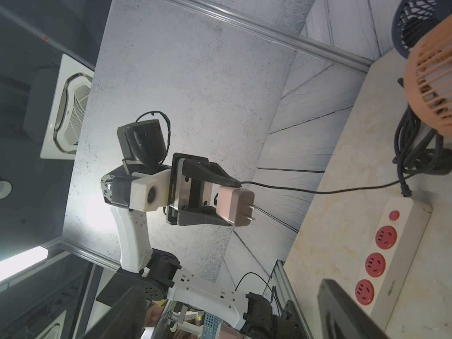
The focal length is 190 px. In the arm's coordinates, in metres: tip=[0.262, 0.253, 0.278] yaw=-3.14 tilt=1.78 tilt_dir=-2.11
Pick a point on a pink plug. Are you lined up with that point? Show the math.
Pink plug: pixel (234, 207)
Spot straight below the gripper: right of the picture
Error right in the picture ≈ 0.037 m (measured parallel to the ground, though from here the point appears left of the landing spot)
Error up in the picture ≈ 0.109 m
Picture right, in the arm's axes = (cos(yaw), sin(yaw)) = (cos(-3.14), sin(-3.14)) = (-1.000, -0.002)
Picture up, in the arm's axes = (-sin(yaw), cos(yaw)) = (0.002, -1.000)
Move = error right * picture right + error up * picture up = 0.037 * (-1.000, -0.002) + 0.109 * (0.002, -1.000) = (-0.037, -0.109) m
Goal = tip + move = (0.262, 0.253) + (-0.037, -0.109) = (0.225, 0.144) m
Distance to move = sqrt((-0.037)^2 + (-0.109)^2) = 0.115 m
Lined up (within 0.02 m)? 0.115 >= 0.02, so no
